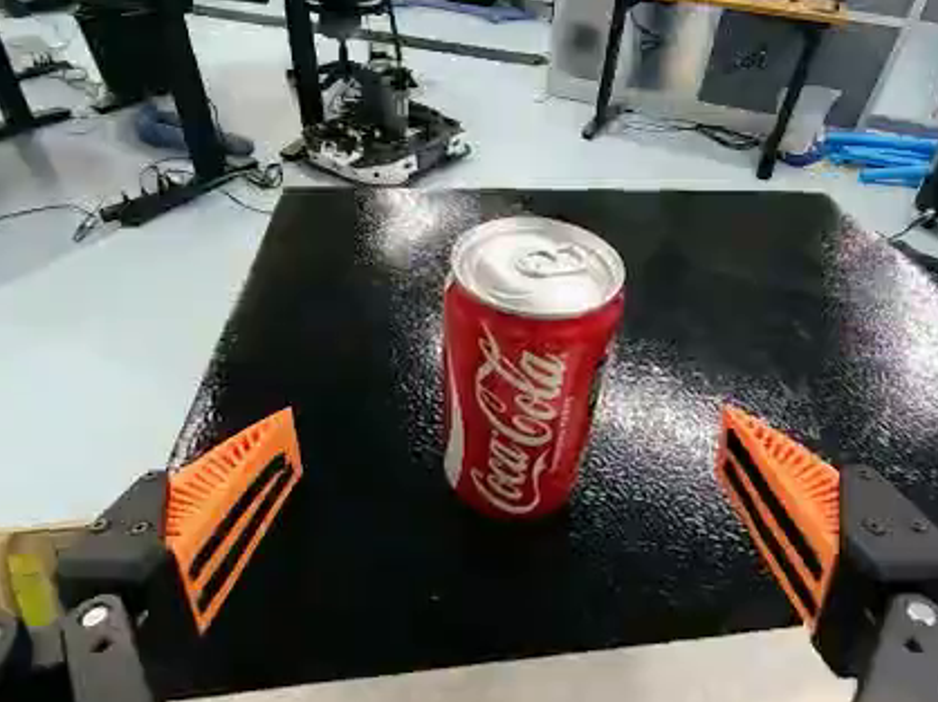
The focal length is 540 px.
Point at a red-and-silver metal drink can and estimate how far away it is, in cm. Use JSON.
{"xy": [530, 371], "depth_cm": 16.5}
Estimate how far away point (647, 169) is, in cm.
251.8
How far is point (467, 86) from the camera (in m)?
3.287
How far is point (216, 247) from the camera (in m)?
1.731
